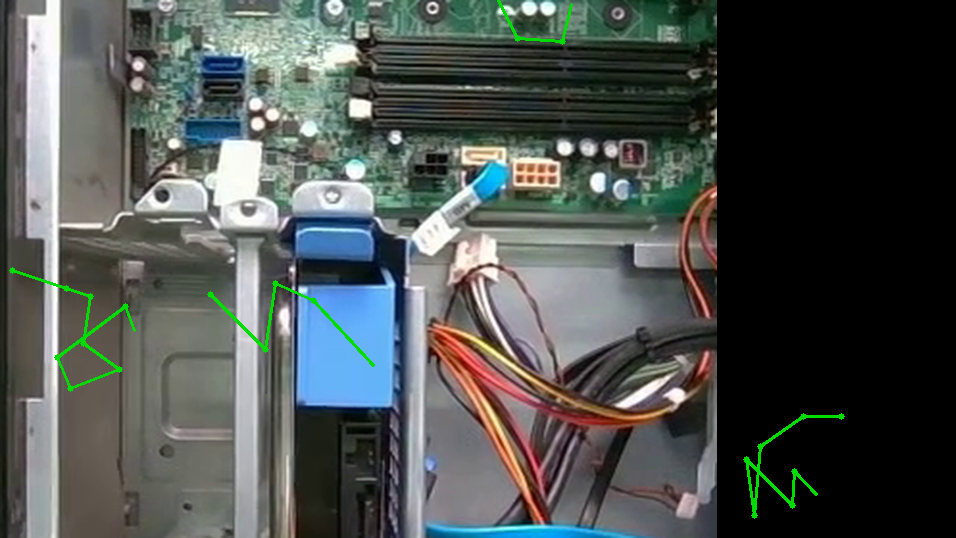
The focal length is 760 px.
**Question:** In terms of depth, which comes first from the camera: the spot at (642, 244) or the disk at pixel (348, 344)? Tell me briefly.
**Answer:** The disk at pixel (348, 344) is the nearer one.

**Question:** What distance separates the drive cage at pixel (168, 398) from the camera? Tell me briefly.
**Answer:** Maybe 31.4 cm.

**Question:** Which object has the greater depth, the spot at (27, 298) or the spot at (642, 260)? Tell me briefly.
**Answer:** That's the spot at (642, 260).

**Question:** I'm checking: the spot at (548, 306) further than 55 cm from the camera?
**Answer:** no

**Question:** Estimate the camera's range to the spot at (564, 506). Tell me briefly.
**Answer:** The spot at (564, 506) sits about 31.7 cm away.

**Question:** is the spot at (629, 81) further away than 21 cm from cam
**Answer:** yes

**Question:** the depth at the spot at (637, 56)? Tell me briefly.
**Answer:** 31.1 cm, roughly.

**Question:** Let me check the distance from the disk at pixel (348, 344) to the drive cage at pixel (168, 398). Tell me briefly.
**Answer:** Approximately 17.3 cm.

